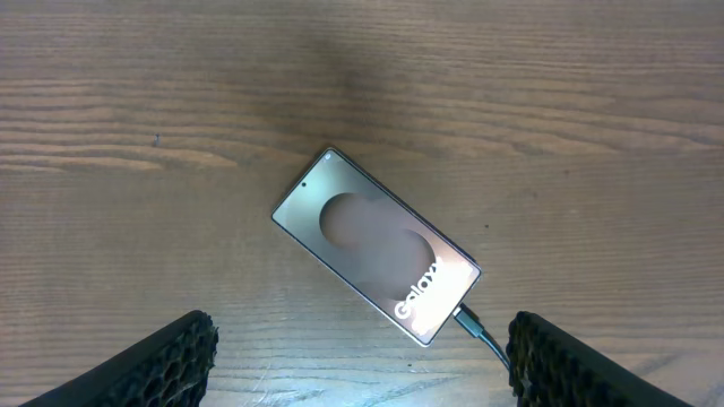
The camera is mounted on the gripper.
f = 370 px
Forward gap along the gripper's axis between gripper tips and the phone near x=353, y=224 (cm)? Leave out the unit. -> 18.6
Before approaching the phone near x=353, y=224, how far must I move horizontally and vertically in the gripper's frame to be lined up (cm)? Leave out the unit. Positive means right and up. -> [-0.9, -7.2]
